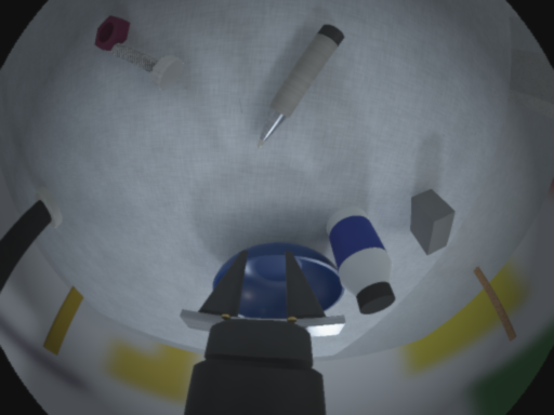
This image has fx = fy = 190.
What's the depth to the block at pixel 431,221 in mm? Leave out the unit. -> 148
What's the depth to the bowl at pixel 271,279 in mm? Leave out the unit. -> 253
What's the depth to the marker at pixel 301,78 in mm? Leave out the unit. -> 110
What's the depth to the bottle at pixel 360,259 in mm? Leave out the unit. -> 135
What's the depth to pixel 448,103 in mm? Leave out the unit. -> 118
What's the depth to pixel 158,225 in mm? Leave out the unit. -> 207
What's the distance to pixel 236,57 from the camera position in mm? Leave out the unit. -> 114
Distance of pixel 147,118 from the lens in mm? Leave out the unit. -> 136
